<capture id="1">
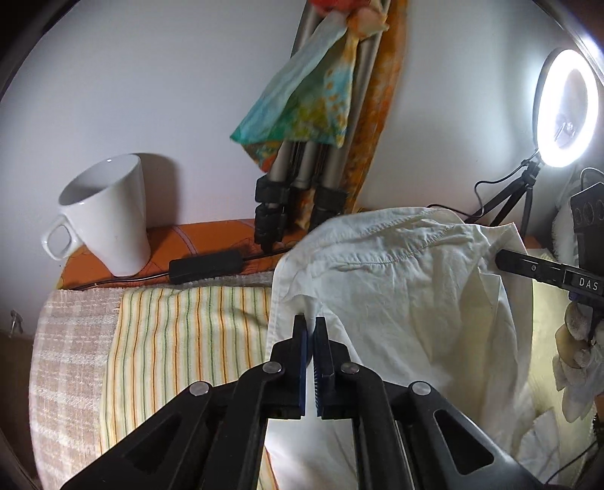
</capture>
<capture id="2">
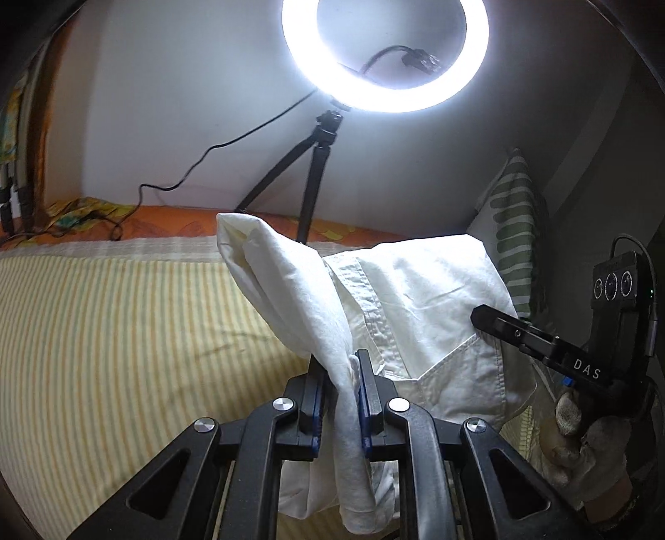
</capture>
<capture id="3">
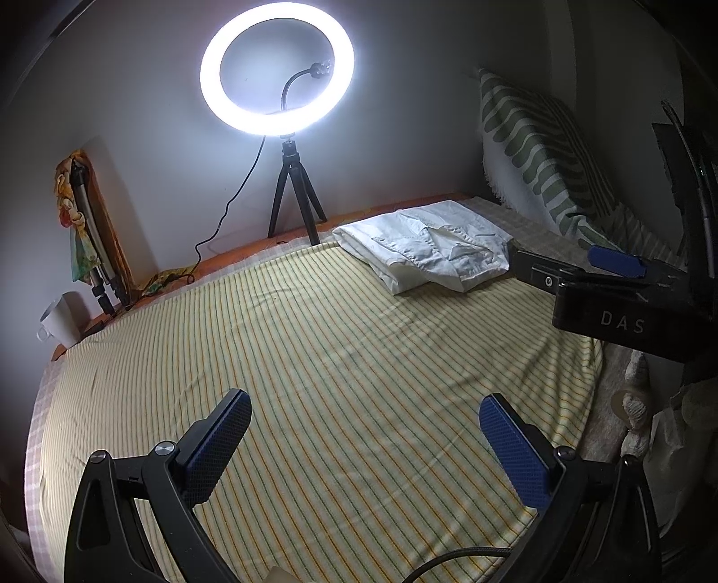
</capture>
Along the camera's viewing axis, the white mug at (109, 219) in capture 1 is 12.7 cm out.
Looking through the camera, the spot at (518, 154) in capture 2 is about 52.7 cm away.
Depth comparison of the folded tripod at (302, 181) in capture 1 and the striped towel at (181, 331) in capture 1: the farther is the folded tripod.
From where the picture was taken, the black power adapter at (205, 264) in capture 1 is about 19.6 cm away.
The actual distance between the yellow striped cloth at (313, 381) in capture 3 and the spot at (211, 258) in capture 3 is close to 39.9 cm.
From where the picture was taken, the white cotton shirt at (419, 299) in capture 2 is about 17.5 cm away.
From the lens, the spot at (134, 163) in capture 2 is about 22.2 cm away.
